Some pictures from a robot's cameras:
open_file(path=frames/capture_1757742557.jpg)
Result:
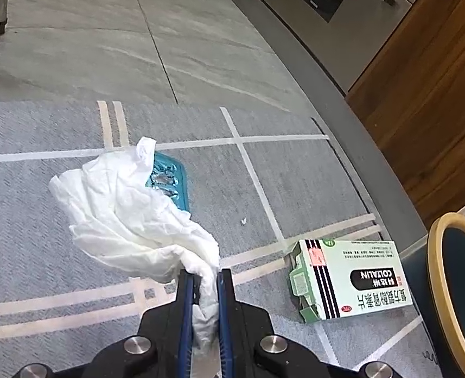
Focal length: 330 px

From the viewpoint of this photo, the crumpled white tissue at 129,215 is twelve centimetres away.
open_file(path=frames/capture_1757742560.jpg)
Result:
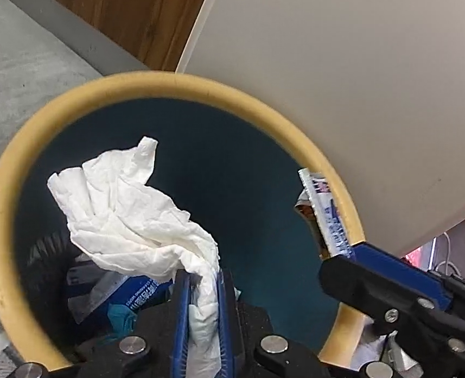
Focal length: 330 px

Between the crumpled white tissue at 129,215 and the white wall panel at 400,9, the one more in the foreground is the crumpled white tissue.
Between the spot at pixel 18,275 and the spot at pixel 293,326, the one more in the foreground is the spot at pixel 18,275.
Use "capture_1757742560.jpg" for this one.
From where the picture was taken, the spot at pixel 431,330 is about nine centimetres away.
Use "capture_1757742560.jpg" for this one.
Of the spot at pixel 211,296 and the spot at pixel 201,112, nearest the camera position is the spot at pixel 211,296.
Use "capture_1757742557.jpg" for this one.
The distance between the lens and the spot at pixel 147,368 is seven centimetres.
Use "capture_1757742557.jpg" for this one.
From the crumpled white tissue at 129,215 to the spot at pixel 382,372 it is ten centimetres.
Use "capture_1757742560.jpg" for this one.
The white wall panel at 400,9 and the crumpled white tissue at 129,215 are twenty-two centimetres apart.
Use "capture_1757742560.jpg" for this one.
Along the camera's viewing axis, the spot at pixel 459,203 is twenty-four centimetres out.
